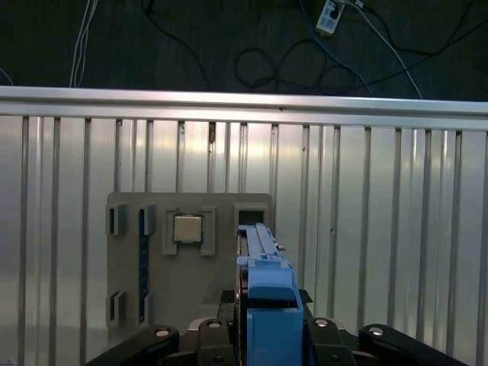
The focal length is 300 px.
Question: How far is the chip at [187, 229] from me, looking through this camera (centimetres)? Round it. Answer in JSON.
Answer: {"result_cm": 37}

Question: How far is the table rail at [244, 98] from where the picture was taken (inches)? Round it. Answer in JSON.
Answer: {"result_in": 15}

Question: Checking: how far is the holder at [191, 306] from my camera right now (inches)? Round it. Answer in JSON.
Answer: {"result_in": 15}

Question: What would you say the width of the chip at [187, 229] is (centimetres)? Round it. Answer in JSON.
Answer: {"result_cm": 4}

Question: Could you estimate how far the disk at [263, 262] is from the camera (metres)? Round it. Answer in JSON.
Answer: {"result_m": 0.14}

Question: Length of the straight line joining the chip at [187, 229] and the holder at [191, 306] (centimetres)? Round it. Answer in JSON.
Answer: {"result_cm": 10}

